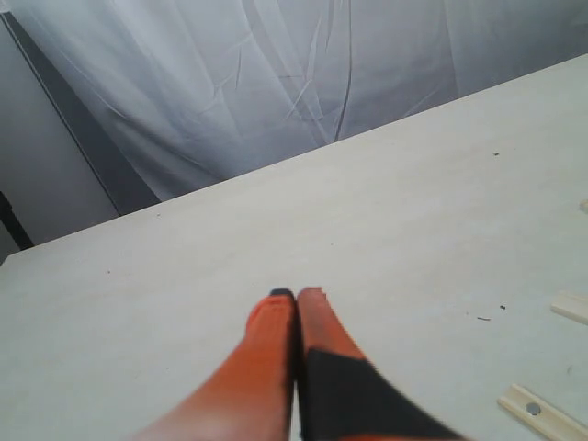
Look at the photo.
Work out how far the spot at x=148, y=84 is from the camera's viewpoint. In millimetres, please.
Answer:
Relative to the camera, the spot at x=148, y=84 sits at a depth of 791 mm.
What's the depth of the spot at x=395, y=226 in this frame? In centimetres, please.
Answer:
The spot at x=395, y=226 lies at roughly 46.3 cm from the camera.
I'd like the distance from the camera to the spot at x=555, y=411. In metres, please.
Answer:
Looking through the camera, the spot at x=555, y=411 is about 0.256 m away.
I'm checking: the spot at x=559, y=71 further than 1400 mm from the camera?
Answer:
no
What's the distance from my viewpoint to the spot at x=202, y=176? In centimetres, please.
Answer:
Measured from the camera, the spot at x=202, y=176 is 92.6 cm away.
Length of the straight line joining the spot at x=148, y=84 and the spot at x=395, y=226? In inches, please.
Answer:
The segment joining the spot at x=148, y=84 and the spot at x=395, y=226 has a length of 21.1 in.
